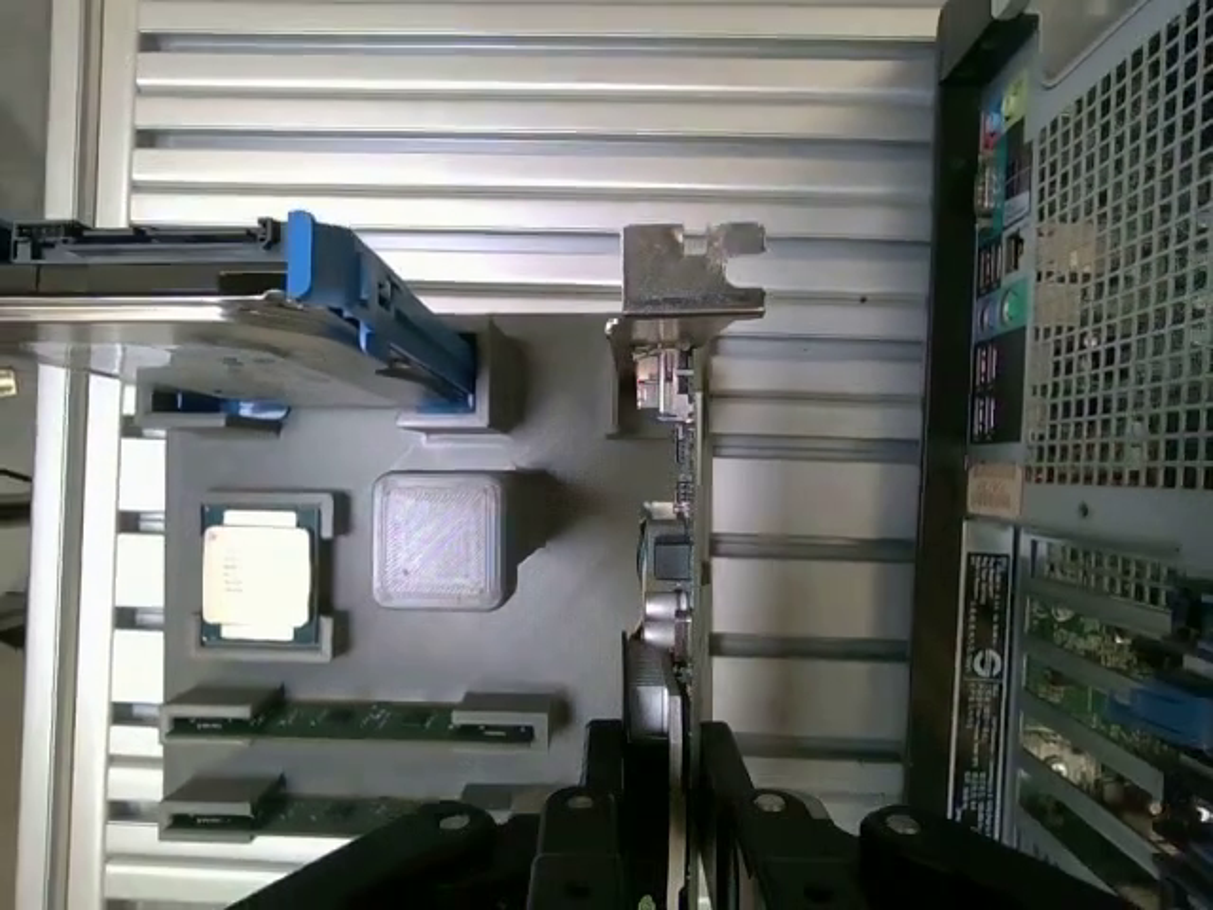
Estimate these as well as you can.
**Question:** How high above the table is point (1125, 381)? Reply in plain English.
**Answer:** Measured up from the table, point (1125, 381) is at 0.101 m.

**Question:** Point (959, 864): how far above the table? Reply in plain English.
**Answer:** Relative to the table, the height of point (959, 864) is 0.204 m.

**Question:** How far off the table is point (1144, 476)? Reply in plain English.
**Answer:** Measured up from the table, point (1144, 476) is at 0.109 m.

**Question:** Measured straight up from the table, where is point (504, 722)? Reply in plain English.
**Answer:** Measured up from the table, point (504, 722) is at 0.025 m.

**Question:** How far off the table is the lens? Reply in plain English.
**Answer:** The lens's height over the table is 0.291 m.

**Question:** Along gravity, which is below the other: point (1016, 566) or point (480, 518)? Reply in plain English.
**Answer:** The one that's lower is point (1016, 566).

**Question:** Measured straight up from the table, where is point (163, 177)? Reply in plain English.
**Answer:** Point (163, 177) is 0.000 m above the table.

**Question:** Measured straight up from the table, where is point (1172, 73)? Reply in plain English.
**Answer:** Measured up from the table, point (1172, 73) is at 0.114 m.

